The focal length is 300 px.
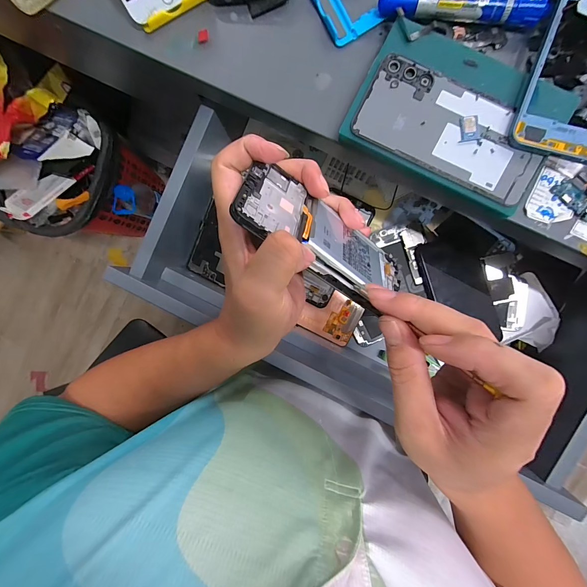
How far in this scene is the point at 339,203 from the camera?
0.239 metres

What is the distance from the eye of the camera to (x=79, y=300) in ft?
3.527

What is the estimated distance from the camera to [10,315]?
3.561 ft

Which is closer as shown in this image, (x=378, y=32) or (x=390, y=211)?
(x=378, y=32)

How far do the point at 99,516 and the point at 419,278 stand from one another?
15.69 inches

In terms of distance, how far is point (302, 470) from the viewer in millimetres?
221

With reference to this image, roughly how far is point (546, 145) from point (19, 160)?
0.900 metres

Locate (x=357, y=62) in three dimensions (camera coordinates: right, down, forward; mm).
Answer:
(59, -211, 271)

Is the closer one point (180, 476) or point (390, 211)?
point (180, 476)

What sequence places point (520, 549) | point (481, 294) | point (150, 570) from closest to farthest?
1. point (150, 570)
2. point (520, 549)
3. point (481, 294)

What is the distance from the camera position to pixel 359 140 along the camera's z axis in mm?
259

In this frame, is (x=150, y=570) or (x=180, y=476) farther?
(x=180, y=476)

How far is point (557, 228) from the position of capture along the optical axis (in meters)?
0.264

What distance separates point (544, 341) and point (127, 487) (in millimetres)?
493

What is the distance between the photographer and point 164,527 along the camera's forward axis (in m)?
0.158

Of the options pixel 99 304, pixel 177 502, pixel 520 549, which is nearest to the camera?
pixel 177 502

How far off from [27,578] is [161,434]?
0.312 feet

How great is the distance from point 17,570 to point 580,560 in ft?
4.945

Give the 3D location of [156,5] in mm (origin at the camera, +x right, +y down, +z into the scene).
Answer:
(-124, -262, 269)

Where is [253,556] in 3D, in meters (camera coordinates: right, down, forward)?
(-0.021, 0.142, 0.160)

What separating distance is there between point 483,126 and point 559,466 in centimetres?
35.7

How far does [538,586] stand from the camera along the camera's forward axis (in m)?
0.246

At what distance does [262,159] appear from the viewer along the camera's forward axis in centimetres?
20.5
